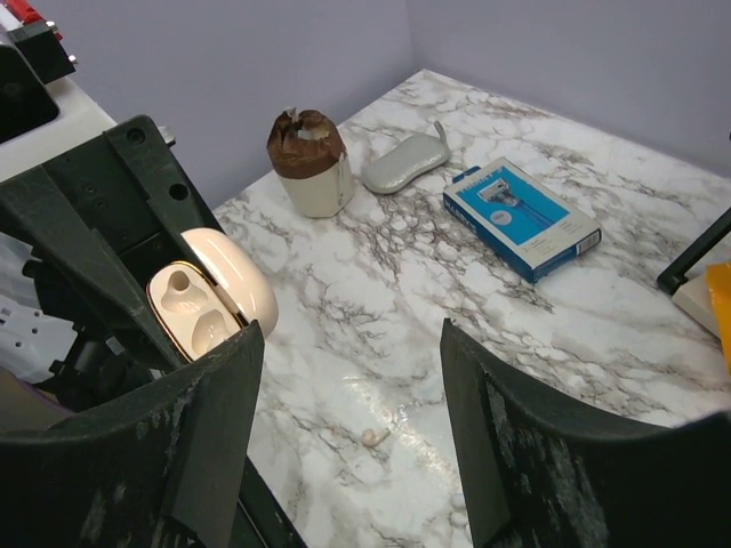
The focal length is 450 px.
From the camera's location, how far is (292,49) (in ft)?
2.54

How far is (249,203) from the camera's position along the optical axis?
78.9cm

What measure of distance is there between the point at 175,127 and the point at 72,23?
183 mm

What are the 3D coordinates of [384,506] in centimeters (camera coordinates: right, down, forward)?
(1.6, 23.2, 45.0)

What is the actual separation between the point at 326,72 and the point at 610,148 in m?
0.52

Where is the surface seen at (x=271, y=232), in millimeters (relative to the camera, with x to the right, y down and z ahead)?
(-159, -72, 732)

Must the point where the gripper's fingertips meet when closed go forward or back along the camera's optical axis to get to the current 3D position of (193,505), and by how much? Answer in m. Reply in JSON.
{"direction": "back", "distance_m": 0.060}

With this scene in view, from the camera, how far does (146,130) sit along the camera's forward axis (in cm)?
20.8

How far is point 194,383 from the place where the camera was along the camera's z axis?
3.73 inches

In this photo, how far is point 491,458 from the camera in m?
0.09

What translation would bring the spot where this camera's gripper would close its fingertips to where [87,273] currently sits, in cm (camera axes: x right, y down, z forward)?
(-10.7, -2.1, 2.9)

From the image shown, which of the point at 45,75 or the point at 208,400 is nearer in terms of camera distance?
the point at 208,400

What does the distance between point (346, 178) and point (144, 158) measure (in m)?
0.50

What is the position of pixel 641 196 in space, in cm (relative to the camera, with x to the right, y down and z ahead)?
(38.2, -11.1, 62.2)

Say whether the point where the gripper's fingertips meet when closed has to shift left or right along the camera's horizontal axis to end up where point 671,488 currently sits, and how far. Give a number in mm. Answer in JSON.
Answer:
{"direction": "right", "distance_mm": 34}

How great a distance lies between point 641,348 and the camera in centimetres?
49.3

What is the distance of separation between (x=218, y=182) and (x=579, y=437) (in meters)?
0.84

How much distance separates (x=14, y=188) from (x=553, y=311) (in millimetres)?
522

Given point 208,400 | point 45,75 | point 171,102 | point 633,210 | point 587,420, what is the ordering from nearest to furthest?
point 587,420 → point 208,400 → point 45,75 → point 633,210 → point 171,102

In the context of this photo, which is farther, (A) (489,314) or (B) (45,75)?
(A) (489,314)

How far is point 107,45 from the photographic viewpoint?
0.60 m

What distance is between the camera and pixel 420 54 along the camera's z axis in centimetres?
94.1

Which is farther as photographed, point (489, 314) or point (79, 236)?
point (489, 314)

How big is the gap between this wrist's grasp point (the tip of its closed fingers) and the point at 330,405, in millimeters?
403

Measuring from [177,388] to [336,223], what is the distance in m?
0.63

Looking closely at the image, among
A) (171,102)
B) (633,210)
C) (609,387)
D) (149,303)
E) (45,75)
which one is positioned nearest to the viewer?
(149,303)

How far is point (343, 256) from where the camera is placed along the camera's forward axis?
668 mm
